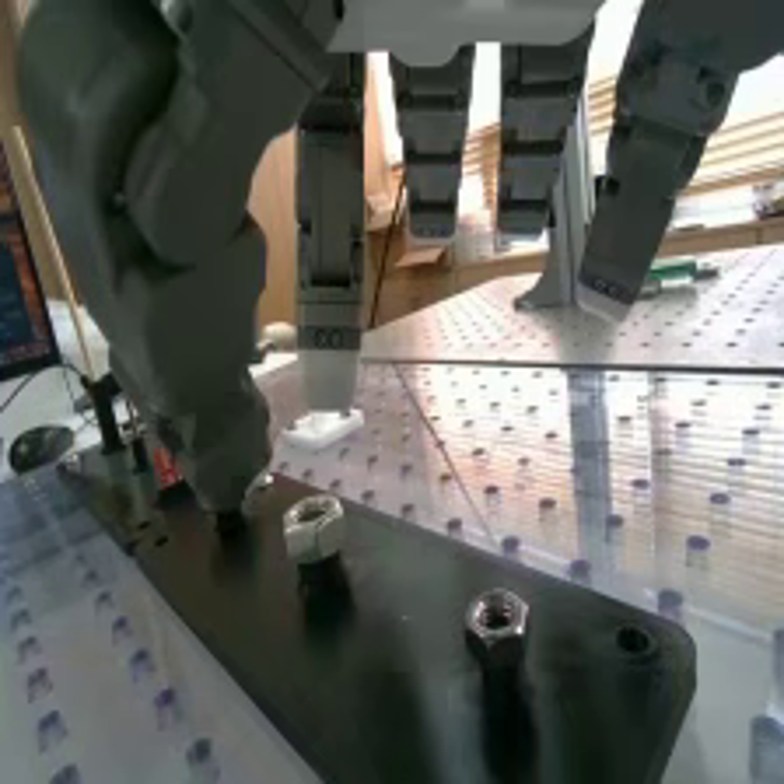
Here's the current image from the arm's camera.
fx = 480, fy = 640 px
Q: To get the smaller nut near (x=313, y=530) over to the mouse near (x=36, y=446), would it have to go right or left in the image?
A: left
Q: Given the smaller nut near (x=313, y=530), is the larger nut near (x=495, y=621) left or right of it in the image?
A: right
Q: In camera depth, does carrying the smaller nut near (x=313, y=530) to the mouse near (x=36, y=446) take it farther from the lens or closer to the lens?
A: farther
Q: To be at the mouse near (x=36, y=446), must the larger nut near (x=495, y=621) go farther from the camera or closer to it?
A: farther
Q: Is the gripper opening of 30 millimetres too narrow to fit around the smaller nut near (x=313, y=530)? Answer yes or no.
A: No
